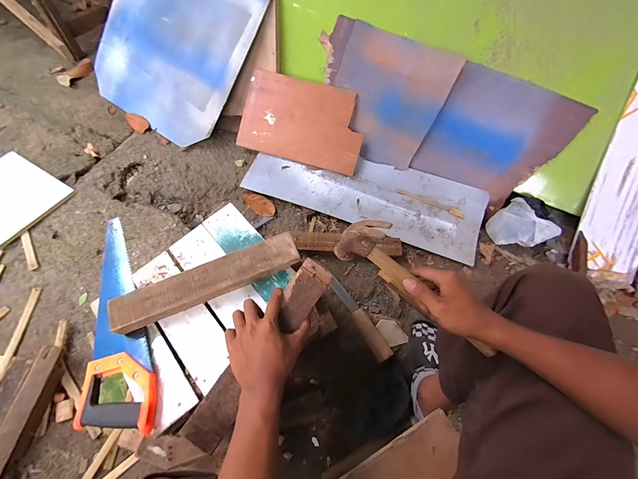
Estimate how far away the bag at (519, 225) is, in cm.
99.2
